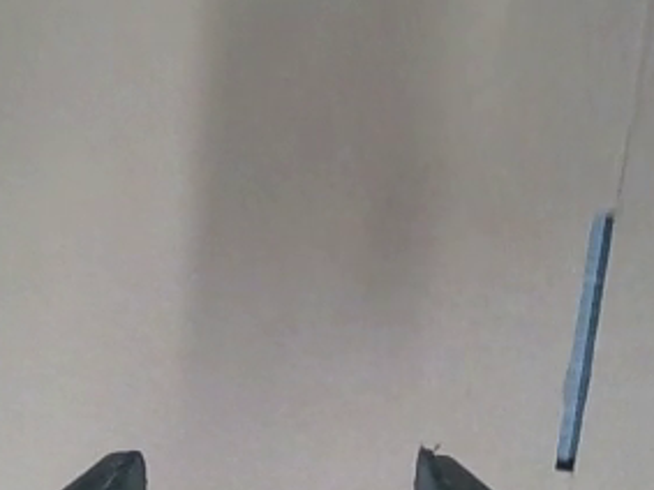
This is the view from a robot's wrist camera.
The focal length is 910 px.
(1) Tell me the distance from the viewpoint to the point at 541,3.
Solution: 0.187 m
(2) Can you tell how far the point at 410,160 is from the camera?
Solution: 0.197 m
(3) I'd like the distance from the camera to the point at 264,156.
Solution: 0.200 m
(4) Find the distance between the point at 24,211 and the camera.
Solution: 0.210 m
